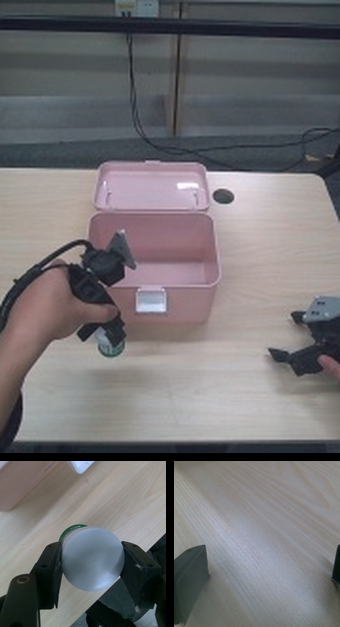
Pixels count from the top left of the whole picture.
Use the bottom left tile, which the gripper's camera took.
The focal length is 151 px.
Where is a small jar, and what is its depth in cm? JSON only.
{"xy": [92, 558], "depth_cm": 9.3}
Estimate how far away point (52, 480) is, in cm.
20.2
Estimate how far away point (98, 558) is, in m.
0.093
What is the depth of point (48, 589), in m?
0.075
